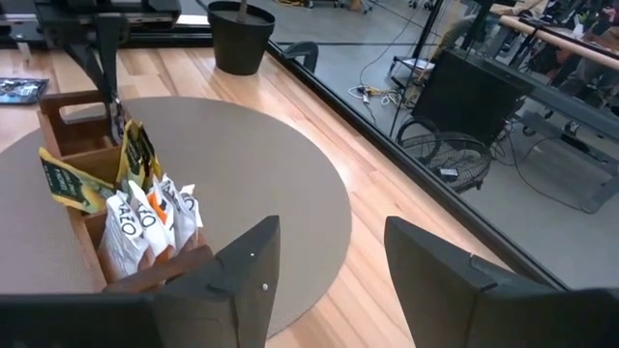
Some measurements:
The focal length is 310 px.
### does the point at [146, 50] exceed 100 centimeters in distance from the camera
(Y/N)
N

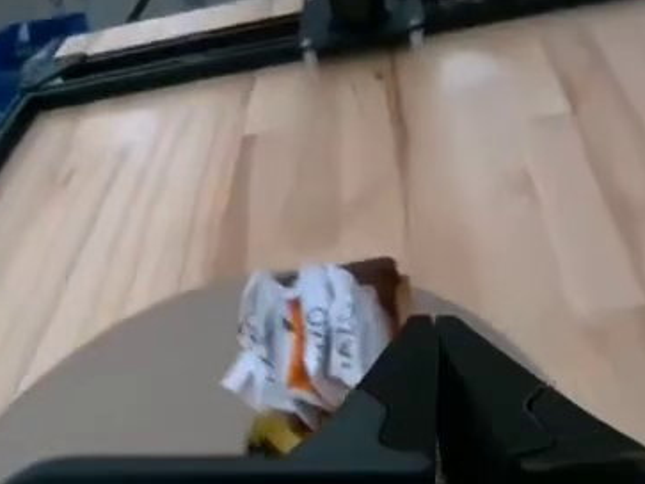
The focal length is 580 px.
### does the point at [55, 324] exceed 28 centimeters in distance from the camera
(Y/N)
Y

